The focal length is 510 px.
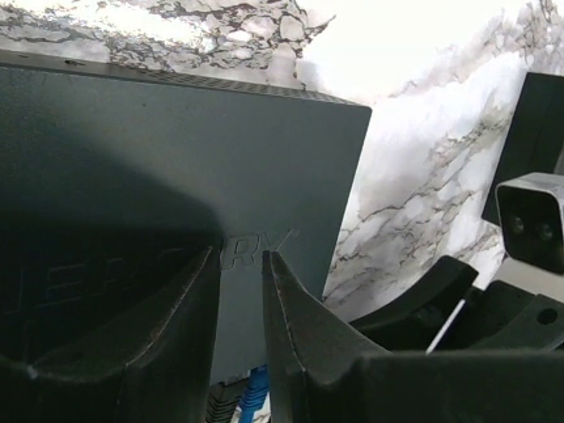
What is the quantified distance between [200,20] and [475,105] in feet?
0.670

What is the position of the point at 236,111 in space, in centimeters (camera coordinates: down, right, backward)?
(-2.7, -1.2, -13.8)

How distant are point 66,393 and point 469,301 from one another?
23.7 centimetres

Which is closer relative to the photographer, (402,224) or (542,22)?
(402,224)

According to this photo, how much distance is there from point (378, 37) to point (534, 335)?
13.2 centimetres

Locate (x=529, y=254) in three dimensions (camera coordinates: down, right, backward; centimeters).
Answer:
(2.1, 12.1, -25.8)

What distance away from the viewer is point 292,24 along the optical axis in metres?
0.175

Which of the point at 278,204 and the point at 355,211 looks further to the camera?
the point at 355,211

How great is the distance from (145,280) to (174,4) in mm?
77

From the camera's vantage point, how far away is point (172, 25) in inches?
5.60

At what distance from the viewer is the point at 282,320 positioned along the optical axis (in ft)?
0.305

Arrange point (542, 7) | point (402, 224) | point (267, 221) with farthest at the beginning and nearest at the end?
point (542, 7)
point (402, 224)
point (267, 221)

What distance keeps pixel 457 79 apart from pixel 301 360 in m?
0.239

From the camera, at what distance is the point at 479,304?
0.248 metres

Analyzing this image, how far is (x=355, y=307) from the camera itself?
0.283 metres

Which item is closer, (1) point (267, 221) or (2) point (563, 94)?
(1) point (267, 221)

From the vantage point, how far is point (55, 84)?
10.0 cm

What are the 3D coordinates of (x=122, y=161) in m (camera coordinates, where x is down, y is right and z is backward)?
(-0.012, -0.037, -0.118)

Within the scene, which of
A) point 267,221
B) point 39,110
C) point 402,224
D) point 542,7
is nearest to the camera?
point 39,110

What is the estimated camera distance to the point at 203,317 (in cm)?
13.5

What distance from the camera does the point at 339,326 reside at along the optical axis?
90 mm

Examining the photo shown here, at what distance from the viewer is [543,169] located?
0.339 m

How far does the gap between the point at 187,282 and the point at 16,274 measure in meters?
0.037
